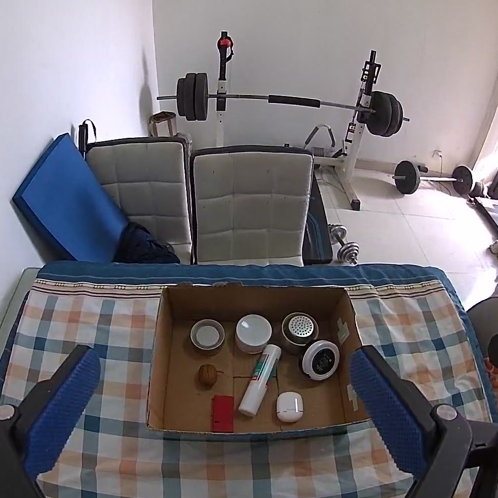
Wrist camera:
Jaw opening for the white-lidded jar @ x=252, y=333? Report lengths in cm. 6.0 centimetres
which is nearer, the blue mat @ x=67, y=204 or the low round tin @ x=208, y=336 The low round tin
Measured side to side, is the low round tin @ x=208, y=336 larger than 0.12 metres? No
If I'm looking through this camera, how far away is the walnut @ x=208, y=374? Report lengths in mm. 453 millimetres
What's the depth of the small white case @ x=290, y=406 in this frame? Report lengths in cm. 42.0 centimetres
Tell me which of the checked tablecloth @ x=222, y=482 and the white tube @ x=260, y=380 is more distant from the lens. The white tube
